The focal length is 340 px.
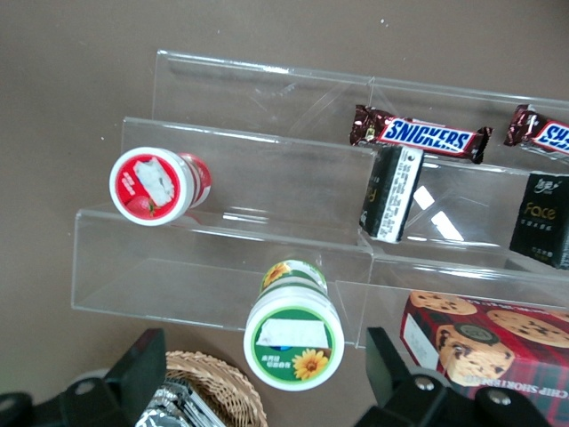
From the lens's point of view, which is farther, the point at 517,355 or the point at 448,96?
the point at 448,96

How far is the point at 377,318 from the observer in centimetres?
27.3

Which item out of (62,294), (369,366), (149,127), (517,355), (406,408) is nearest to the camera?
(406,408)

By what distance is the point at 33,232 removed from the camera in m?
0.415

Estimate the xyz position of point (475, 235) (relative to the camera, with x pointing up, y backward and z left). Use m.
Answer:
(-0.023, -0.363, -0.199)

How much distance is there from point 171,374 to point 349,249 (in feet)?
0.852

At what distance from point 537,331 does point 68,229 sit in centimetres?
47.4

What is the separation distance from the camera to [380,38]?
0.384 m

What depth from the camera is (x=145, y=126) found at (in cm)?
31.0

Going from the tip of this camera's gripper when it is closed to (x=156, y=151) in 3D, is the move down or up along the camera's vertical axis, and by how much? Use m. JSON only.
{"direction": "up", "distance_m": 0.096}

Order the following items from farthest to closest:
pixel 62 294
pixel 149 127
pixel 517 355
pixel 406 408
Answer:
1. pixel 62 294
2. pixel 149 127
3. pixel 517 355
4. pixel 406 408

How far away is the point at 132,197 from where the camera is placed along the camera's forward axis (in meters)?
0.236

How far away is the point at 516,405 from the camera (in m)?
0.086

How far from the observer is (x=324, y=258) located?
267 millimetres

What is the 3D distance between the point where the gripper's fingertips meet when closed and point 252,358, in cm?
4.1

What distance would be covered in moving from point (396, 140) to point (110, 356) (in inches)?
17.10

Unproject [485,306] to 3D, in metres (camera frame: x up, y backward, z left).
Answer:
(-0.069, -0.252, -0.146)

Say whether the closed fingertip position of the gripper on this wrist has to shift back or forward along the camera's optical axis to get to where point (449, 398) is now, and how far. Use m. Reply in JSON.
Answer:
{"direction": "back", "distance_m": 0.061}

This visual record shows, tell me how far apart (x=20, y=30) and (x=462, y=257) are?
0.539 m

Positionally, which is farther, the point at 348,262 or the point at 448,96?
the point at 448,96

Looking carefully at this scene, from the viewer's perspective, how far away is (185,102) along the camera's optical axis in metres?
0.394

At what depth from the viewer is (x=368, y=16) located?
381 mm

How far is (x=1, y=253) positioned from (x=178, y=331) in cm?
23.8

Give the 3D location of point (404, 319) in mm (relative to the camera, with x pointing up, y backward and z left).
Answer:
(-81, -261, -88)

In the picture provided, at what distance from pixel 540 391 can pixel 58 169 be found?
1.613 feet

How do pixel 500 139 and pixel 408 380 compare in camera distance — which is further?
pixel 500 139

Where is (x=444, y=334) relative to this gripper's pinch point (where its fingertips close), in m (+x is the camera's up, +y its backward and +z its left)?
(-0.019, -0.047, -0.103)
